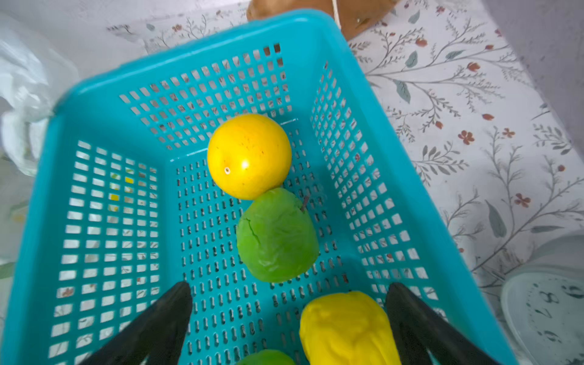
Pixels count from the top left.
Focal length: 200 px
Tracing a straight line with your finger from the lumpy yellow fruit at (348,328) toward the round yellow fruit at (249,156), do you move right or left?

left

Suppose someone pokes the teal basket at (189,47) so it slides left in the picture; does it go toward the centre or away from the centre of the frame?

away from the centre

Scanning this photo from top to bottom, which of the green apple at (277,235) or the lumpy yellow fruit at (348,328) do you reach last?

the lumpy yellow fruit

